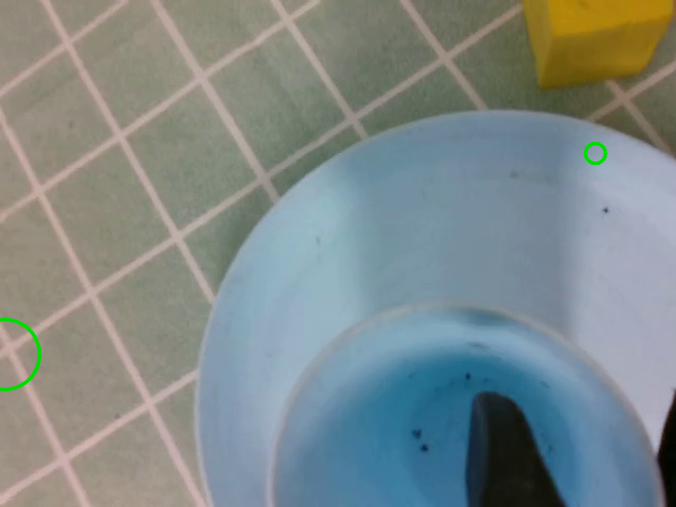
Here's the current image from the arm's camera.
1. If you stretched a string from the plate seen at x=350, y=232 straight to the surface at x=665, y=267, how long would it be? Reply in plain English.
In the real scene, the plate seen at x=350, y=232 and the surface at x=665, y=267 are separated by 4.2 in, point to point.
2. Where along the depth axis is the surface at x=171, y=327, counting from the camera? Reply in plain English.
From the lens, the surface at x=171, y=327 is about 10.0 in away.
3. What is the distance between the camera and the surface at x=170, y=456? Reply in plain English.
The scene depth at the surface at x=170, y=456 is 9.6 in.
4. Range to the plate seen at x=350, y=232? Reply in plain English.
The distance from the camera to the plate seen at x=350, y=232 is 9.3 in.
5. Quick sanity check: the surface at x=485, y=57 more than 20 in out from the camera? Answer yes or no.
No
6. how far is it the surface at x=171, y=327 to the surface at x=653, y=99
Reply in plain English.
The 3D distance between the surface at x=171, y=327 and the surface at x=653, y=99 comes to 7.9 in.
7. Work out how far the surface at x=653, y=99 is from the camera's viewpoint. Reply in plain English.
From where the picture was taken, the surface at x=653, y=99 is about 9.2 in away.
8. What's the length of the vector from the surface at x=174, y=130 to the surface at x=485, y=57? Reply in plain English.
Straight-line distance, the surface at x=174, y=130 to the surface at x=485, y=57: 5.1 in.
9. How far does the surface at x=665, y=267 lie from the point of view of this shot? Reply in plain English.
The distance between the lens and the surface at x=665, y=267 is 8.4 in.
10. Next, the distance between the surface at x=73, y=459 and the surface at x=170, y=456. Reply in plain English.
The straight-line distance between the surface at x=73, y=459 and the surface at x=170, y=456 is 1.6 in.
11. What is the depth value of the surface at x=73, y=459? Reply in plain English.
In this image, the depth of the surface at x=73, y=459 is roughly 9.9 in.
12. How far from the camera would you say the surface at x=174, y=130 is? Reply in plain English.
The distance between the lens and the surface at x=174, y=130 is 10.5 in.
